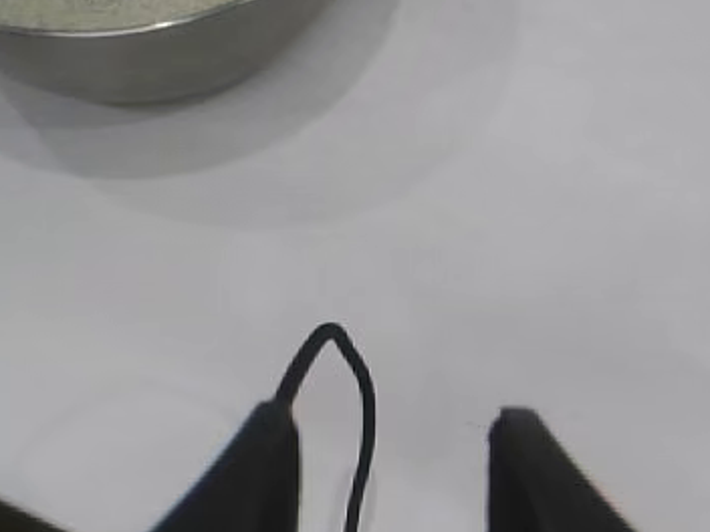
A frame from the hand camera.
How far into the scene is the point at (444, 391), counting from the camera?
28.7 cm
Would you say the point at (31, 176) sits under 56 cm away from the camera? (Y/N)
Y
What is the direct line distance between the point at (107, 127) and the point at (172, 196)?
3.3 cm
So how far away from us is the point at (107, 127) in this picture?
32.8 cm
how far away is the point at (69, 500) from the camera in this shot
27.5 cm
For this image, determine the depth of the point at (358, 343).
29.4 cm
